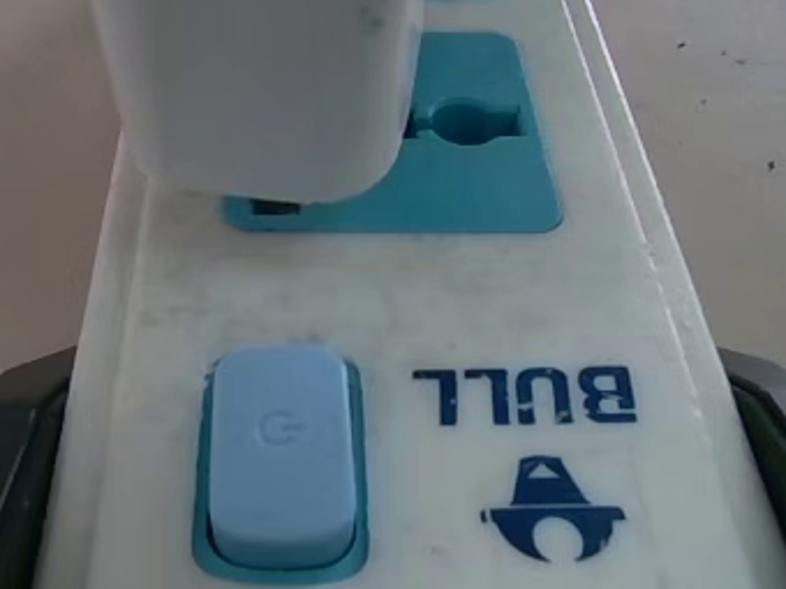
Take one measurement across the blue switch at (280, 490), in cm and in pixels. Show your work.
Physical span ≈ 1.9 cm
Endpoints: (280, 345), (280, 580)
Apparent span = 580 − 345 = 235 px
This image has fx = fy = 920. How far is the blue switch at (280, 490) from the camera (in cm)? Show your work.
Distance from the camera = focal length × physical span / apparent span = 920 × 1.9 / 235 = 7.4 cm
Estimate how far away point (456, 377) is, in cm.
7.8
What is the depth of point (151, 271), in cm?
8.7
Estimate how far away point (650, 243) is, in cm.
8.8
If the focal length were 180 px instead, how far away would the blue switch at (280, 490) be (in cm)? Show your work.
Distance from the camera = focal length × physical span / apparent span = 180 × 1.9 / 235 = 1.5 cm
